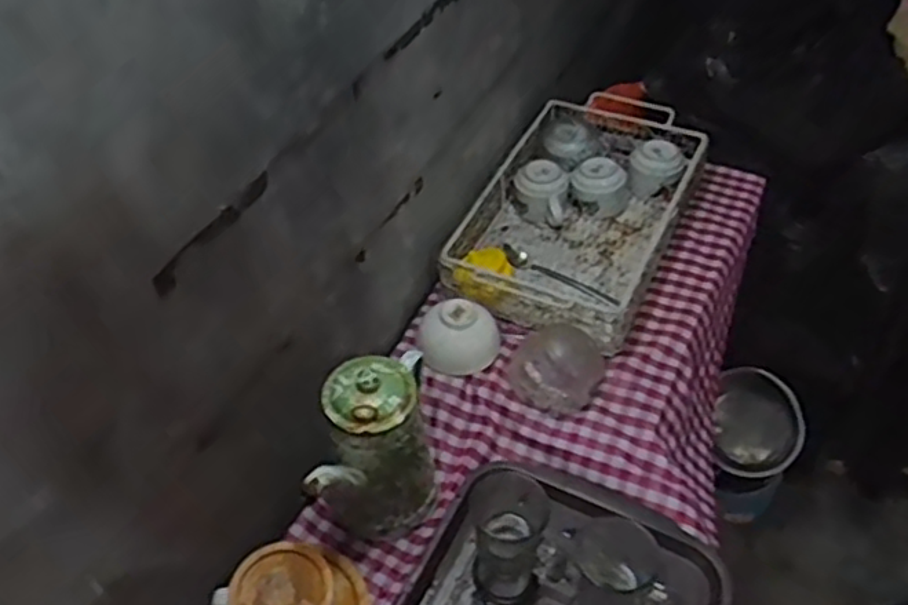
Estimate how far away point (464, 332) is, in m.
1.01
